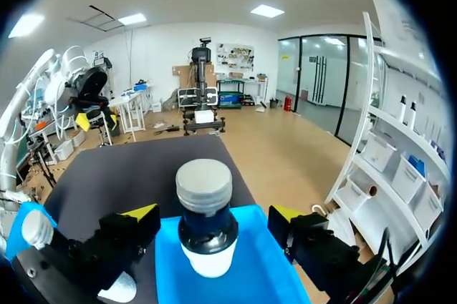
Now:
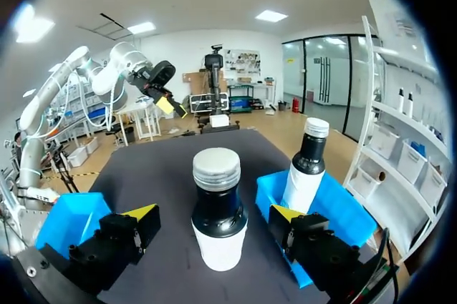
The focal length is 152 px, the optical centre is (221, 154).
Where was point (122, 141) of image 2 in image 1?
[106, 135]
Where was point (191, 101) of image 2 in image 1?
[179, 95]
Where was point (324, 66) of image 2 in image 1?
[320, 66]
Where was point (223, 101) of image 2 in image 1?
[211, 96]
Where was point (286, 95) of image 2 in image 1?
[278, 92]
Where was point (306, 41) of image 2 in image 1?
[303, 39]
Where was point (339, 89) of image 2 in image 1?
[334, 90]
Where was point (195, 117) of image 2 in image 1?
[181, 112]
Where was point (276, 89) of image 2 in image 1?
[268, 85]
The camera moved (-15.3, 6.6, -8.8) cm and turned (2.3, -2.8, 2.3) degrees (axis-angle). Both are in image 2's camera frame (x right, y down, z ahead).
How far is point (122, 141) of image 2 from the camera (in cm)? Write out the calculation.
Same point in image 1: (106, 135)
Lens distortion: too large to triangulate
Estimated depth ≈ 235.0 cm
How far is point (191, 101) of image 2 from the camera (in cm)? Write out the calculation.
Same point in image 1: (179, 95)
Lens distortion: too large to triangulate
Estimated depth ≈ 338.4 cm
